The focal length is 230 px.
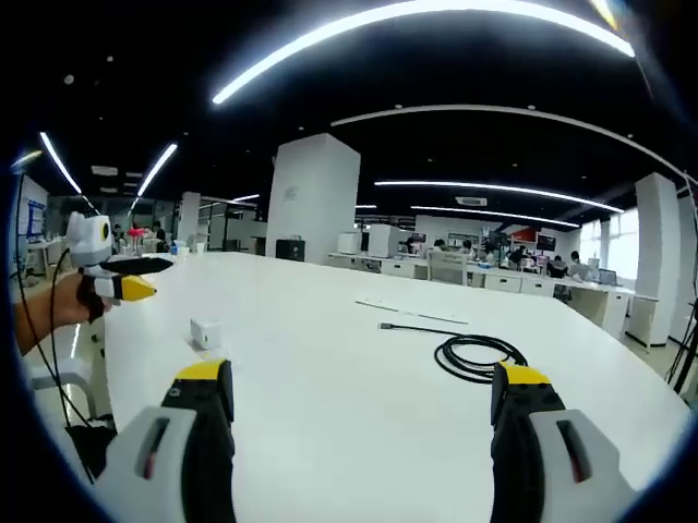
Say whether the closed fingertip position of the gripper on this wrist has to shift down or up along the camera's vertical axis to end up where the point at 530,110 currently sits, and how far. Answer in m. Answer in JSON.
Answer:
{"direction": "up", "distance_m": 1.841}

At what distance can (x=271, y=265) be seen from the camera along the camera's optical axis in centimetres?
124.7

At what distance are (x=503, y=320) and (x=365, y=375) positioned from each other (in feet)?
1.449

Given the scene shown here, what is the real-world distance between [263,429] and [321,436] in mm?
49

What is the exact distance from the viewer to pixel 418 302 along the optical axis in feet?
2.206

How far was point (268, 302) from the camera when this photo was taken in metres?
0.524

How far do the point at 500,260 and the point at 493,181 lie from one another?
6.526ft

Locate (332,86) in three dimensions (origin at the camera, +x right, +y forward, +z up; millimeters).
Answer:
(-344, 2074, 2103)

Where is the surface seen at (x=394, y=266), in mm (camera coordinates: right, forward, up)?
(370, 2593, 1)

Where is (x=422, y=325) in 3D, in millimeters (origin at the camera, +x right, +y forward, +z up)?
(131, 472, -126)

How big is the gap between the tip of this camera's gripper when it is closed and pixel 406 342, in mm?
266

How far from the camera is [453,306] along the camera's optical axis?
25.35 inches

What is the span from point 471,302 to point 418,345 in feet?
1.450

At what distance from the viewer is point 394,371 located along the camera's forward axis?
0.277 metres

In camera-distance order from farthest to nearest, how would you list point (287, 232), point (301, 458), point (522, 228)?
1. point (522, 228)
2. point (287, 232)
3. point (301, 458)

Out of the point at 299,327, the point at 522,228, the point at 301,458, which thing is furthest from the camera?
the point at 522,228

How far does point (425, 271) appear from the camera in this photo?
2523mm

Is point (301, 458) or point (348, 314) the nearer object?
point (301, 458)

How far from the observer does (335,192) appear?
3494 millimetres

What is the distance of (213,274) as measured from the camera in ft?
2.541

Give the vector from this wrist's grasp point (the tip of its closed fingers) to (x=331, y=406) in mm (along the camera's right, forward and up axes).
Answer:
(-41, 66, -82)

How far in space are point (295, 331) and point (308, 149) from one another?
353.7 centimetres

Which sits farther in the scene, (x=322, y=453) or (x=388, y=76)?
(x=388, y=76)

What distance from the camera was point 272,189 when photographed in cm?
357.2

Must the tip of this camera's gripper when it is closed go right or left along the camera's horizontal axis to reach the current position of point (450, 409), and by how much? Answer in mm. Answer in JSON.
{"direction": "right", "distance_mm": 82}

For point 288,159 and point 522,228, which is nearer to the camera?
point 288,159

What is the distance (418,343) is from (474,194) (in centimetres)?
557.7
